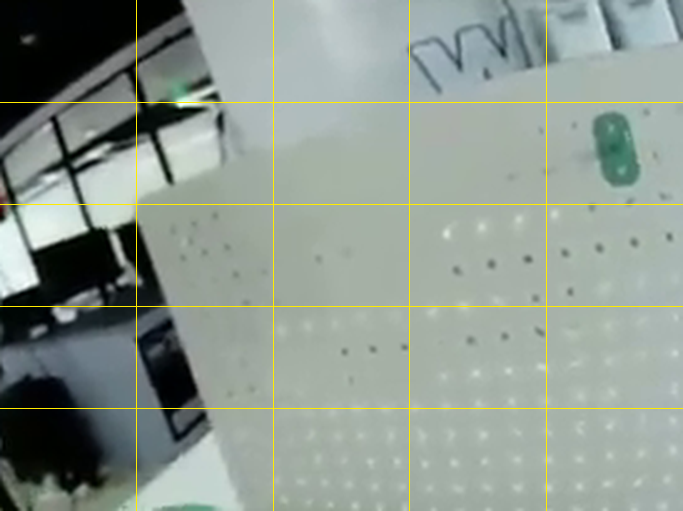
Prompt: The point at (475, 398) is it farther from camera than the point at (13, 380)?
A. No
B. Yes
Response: A.

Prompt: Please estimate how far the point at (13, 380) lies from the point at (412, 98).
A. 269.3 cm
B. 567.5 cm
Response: A.

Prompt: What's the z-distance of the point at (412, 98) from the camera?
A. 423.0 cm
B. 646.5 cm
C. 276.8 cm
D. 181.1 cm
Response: C.

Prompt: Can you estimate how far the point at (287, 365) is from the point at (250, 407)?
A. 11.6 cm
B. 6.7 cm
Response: B.

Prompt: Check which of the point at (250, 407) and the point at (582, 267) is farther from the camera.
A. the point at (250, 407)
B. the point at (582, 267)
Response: A.

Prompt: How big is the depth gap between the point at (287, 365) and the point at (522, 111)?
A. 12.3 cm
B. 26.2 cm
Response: A.

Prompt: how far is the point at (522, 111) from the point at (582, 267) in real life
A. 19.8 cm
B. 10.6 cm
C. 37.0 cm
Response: B.

